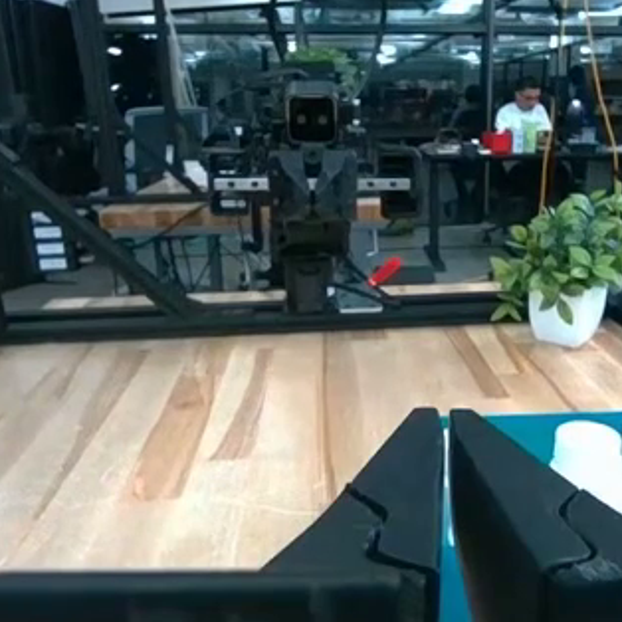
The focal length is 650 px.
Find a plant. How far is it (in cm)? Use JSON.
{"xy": [579, 246], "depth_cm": 64.8}
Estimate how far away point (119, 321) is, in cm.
74.8
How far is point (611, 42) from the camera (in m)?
4.345
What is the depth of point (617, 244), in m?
0.653
